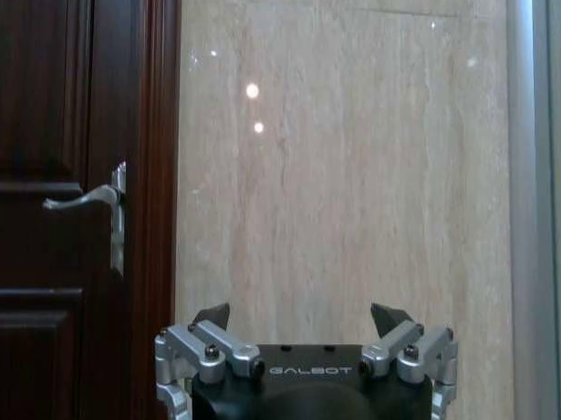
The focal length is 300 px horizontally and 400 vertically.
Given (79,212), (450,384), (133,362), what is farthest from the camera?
(79,212)

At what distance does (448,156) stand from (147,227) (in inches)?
17.38

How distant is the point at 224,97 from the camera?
1.409 ft

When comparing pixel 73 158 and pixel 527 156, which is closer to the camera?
pixel 527 156

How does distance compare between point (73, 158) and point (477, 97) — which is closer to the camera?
point (477, 97)

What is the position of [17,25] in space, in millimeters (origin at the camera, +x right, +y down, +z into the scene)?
(-455, -239, 522)

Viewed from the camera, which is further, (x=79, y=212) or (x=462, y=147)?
(x=79, y=212)

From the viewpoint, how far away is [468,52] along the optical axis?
0.45 m

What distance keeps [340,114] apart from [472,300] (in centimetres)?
28.7

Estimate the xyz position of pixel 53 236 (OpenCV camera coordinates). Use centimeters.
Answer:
(-38.8, 3.4, 50.9)

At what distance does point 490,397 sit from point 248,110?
477mm

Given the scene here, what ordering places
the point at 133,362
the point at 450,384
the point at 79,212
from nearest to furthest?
1. the point at 450,384
2. the point at 133,362
3. the point at 79,212

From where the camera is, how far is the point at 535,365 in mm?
405

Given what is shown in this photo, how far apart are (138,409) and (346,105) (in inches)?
16.81

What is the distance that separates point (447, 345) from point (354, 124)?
32.8 centimetres

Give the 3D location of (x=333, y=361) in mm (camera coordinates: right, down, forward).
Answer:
(23, 50, 129)

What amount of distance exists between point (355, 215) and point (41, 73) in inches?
22.19

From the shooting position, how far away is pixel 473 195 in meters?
0.44

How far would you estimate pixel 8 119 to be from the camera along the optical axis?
1.691 feet

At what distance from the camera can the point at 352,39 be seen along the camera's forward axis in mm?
442

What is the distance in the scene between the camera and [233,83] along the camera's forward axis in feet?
1.41

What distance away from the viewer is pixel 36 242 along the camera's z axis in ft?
1.67

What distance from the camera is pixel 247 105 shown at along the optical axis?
0.43 m
